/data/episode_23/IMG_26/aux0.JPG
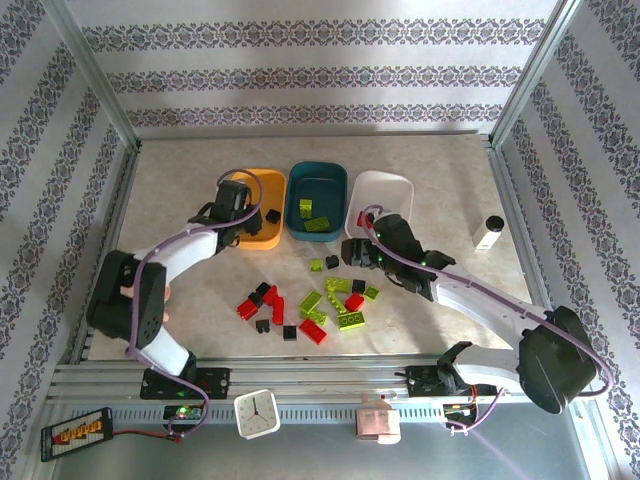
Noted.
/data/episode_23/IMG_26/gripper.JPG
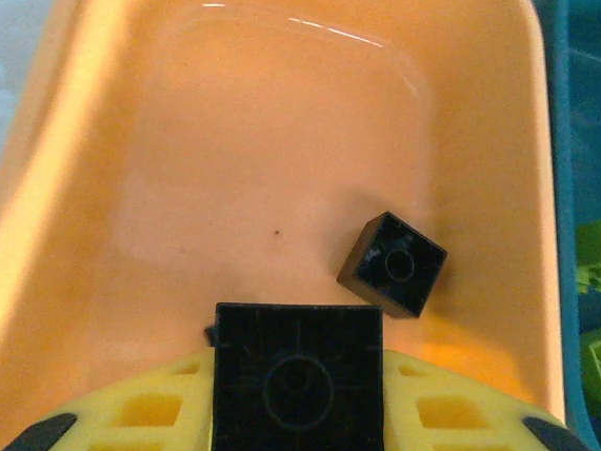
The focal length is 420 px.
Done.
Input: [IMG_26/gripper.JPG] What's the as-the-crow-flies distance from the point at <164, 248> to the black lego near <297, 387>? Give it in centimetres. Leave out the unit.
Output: 11.3
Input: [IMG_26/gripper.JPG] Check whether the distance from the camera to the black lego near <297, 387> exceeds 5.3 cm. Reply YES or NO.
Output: YES
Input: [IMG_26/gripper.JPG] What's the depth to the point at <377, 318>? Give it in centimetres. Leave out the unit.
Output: 7.2
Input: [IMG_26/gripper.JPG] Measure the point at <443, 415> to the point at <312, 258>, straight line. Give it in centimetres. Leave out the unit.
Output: 11.6
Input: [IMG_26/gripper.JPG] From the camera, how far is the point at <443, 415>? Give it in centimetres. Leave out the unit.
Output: 6.7
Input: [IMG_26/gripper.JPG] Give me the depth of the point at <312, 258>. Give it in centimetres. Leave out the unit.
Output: 18.0
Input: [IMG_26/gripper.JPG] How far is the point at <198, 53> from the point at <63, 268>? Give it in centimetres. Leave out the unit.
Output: 11.1
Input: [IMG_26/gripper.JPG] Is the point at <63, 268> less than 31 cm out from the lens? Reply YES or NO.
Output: YES
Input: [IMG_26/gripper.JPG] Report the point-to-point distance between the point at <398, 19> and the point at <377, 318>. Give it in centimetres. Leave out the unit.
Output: 17.0
